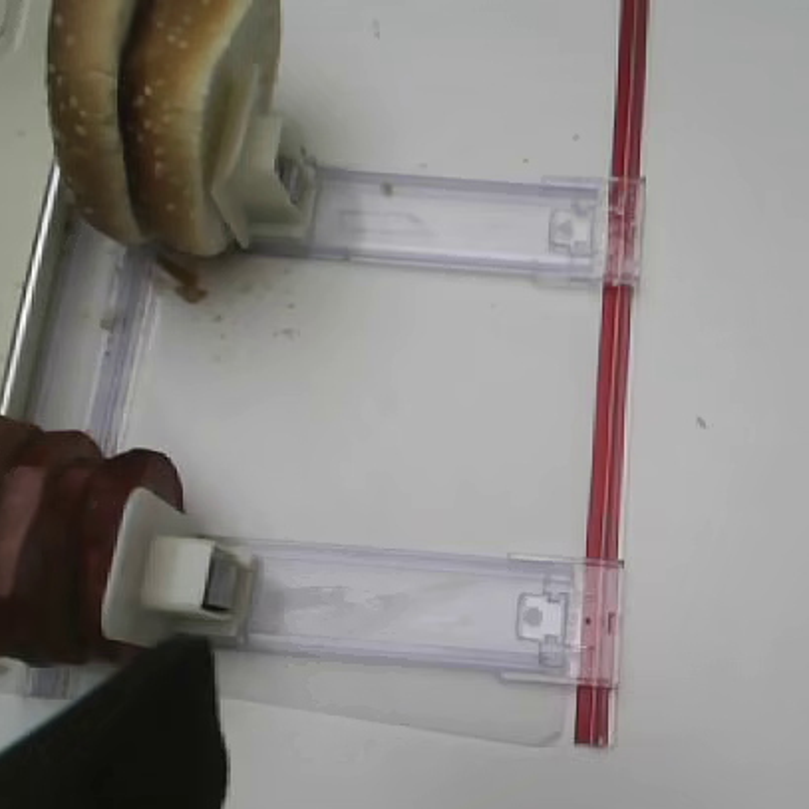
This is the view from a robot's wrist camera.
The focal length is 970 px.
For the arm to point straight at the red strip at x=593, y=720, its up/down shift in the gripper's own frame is 10.9cm down.
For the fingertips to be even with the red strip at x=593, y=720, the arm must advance 14.2cm.
